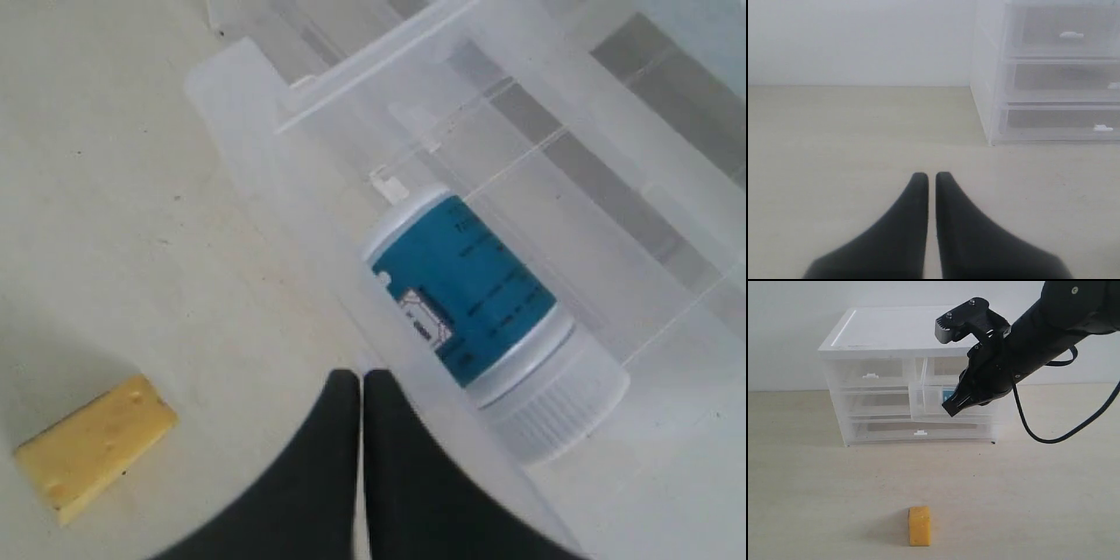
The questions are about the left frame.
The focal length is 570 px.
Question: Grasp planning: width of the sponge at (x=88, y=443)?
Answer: 1.5 in

